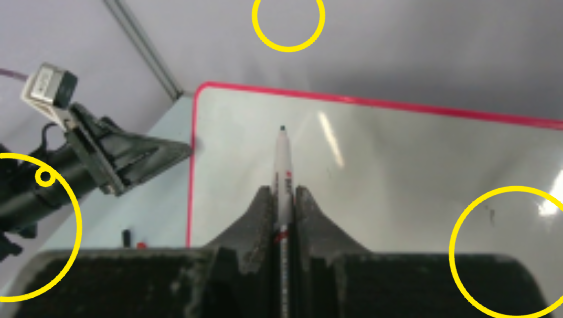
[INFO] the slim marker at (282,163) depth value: 15.2cm.
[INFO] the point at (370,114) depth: 25.8cm.
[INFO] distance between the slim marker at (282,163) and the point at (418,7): 36.2cm.
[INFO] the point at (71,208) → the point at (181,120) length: 30.2cm.
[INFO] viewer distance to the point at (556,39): 35.2cm.
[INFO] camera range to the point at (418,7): 40.0cm.
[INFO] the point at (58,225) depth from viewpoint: 67.7cm.
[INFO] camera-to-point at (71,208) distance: 69.2cm.
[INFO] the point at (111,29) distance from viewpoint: 70.4cm.
